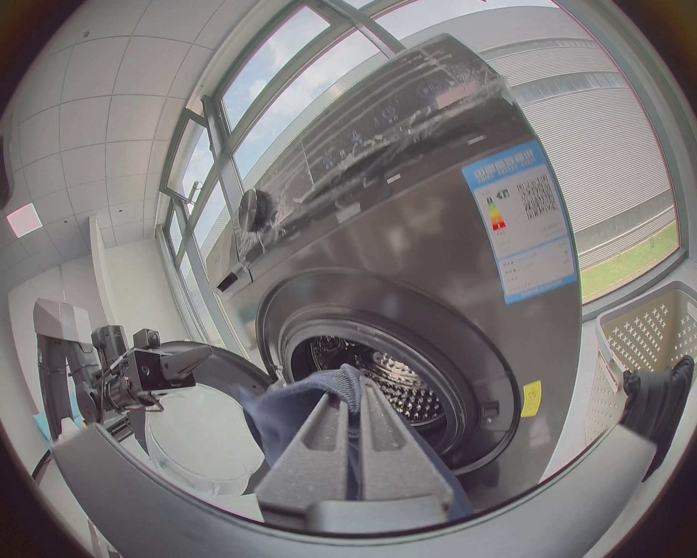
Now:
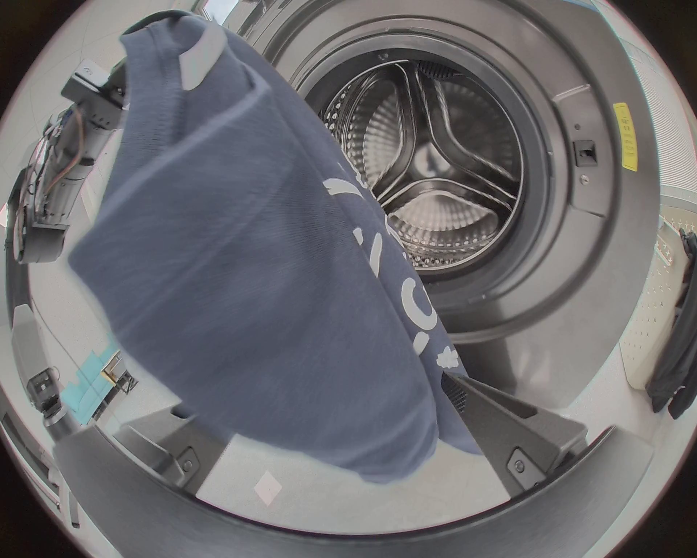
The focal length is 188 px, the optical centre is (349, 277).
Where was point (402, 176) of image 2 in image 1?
hidden
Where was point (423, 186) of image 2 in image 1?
hidden
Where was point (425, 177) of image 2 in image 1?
hidden
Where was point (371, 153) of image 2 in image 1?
hidden
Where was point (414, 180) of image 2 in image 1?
hidden
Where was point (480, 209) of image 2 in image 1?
hidden
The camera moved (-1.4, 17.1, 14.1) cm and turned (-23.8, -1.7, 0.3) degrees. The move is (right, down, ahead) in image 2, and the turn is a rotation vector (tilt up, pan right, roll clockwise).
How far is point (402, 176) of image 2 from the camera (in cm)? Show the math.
Match in image 1: hidden, so can't triangulate
Depth ≈ 42.4 cm
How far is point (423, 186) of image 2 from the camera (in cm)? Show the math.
Match in image 1: hidden, so can't triangulate
Depth ≈ 41.5 cm
